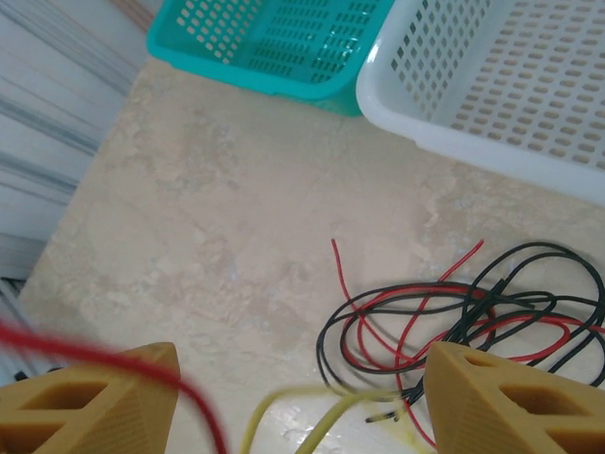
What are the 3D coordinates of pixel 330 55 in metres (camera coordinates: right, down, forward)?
(0.031, -0.189, 0.415)

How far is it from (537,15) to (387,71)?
16.7 centimetres

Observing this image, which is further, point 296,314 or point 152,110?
point 152,110

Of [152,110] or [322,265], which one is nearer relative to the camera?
[322,265]

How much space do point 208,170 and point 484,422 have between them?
1.418ft

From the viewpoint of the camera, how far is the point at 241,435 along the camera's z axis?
1.170 ft

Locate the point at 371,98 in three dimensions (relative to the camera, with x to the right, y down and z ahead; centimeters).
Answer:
(4.8, -8.9, 26.3)

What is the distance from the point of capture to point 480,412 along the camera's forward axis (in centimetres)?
6.7

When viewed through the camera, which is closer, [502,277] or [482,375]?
[482,375]

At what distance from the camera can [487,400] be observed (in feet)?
0.22

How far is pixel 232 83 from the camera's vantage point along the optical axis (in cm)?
33.3

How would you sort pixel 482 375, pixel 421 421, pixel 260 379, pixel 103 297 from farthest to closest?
pixel 103 297 → pixel 260 379 → pixel 421 421 → pixel 482 375

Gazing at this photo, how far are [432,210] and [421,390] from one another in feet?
0.48

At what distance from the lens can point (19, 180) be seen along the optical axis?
1.851ft

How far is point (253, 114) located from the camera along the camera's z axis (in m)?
0.45

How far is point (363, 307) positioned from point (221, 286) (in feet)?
0.53

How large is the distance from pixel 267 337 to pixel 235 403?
70 mm

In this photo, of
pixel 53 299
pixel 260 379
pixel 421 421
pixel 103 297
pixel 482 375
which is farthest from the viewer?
pixel 53 299

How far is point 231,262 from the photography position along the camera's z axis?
1.345 ft

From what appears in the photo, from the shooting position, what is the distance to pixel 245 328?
383mm

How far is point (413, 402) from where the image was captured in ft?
0.97

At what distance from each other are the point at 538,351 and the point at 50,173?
676 mm

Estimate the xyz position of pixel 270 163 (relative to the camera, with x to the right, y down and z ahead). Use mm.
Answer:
(-36, -71, 421)
